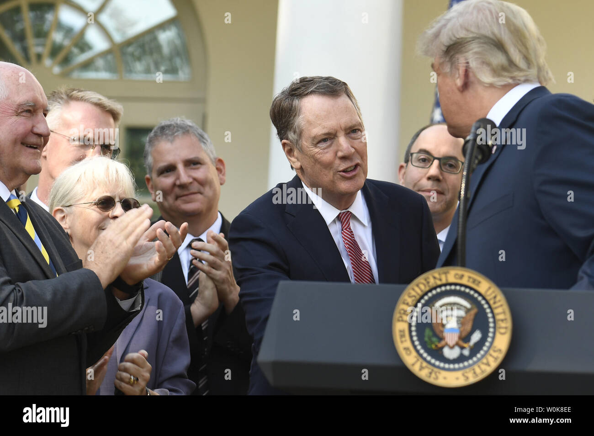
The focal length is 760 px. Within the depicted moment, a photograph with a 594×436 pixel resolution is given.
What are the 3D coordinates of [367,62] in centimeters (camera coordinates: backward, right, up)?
(-489, 45, 99)

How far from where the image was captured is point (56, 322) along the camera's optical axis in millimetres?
2342

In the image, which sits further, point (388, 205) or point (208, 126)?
point (208, 126)

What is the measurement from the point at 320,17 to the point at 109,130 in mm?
1544

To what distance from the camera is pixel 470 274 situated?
4.88 ft

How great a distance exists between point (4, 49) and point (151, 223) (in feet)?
14.4

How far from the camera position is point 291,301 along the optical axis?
1574 mm

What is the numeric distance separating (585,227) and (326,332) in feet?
2.50

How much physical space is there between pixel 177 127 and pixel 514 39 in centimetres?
244

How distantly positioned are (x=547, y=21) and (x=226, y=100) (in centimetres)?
348

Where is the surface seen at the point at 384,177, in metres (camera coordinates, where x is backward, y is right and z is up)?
(-5.08, 0.58, 0.27)

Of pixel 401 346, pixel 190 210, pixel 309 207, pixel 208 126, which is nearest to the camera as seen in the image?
pixel 401 346

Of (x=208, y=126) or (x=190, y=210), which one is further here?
(x=208, y=126)

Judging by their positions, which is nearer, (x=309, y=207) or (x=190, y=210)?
(x=309, y=207)

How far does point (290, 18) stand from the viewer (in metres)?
5.00

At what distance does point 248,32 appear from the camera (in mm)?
8125

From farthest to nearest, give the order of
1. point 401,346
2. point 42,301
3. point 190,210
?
point 190,210 → point 42,301 → point 401,346

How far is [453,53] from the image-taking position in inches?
94.6

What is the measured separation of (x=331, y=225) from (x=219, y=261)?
0.92m

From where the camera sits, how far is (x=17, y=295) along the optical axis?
2268 mm

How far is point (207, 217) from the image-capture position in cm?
418

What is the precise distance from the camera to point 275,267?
2656mm

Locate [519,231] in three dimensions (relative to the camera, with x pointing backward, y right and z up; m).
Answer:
(-2.02, 0.59, -0.04)
